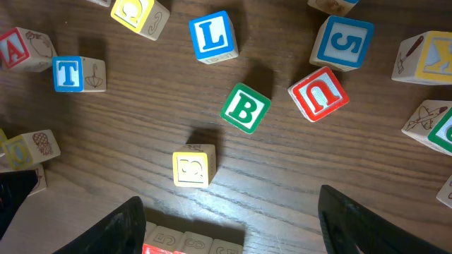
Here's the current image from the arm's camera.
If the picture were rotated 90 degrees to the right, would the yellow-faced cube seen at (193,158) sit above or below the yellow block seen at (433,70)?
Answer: Above
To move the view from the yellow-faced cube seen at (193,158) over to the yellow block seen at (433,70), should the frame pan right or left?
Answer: Right
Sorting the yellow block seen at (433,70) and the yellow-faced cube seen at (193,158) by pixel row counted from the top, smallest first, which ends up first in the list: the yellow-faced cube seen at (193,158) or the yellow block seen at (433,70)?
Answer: The yellow block
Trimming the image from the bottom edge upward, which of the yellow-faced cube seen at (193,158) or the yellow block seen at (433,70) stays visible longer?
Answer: The yellow block
